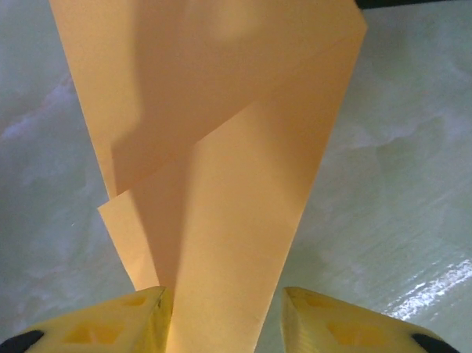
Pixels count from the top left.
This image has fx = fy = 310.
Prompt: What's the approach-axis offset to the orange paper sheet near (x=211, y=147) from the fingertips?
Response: 28 millimetres

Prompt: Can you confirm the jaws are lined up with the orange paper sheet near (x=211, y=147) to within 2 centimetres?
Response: nope

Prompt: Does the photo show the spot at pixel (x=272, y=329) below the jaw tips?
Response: yep

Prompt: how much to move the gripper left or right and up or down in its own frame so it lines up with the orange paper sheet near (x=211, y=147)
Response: left 5 millimetres, up 33 millimetres

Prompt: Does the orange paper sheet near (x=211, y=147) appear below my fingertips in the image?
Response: nope

